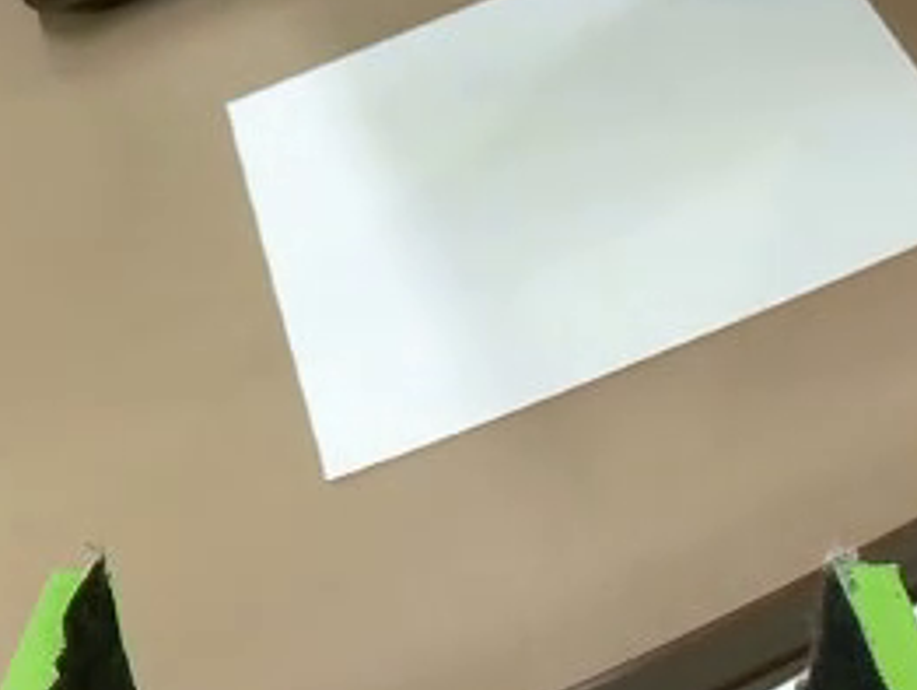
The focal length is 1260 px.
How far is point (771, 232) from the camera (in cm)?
50.1
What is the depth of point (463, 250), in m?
0.53
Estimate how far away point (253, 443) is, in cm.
50.0
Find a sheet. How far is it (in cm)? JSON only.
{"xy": [680, 131], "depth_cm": 53.8}
